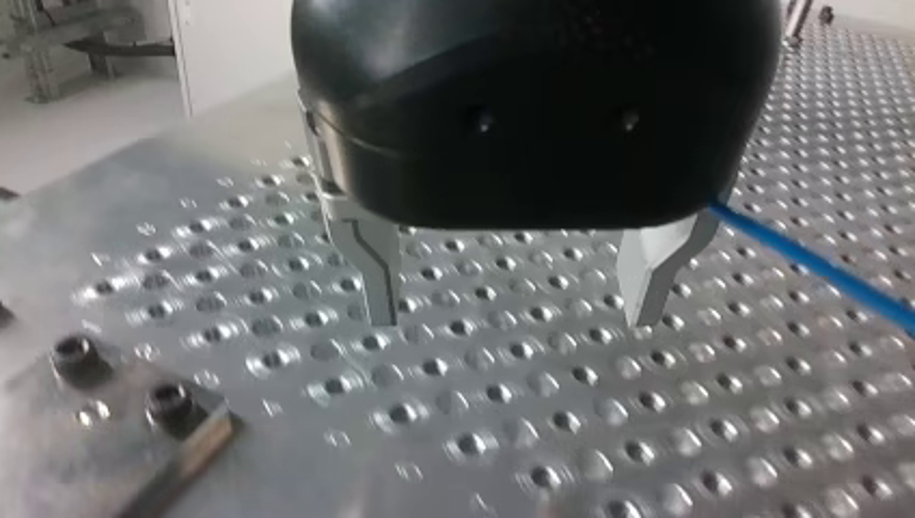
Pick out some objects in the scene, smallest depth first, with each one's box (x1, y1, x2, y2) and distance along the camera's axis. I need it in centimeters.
1. metal plate: [0, 354, 233, 518]; 14.9 cm
2. black bolt: [147, 382, 194, 430]; 16.1 cm
3. black bolt: [50, 335, 104, 382]; 16.6 cm
4. metal plate: [0, 28, 915, 518]; 18.9 cm

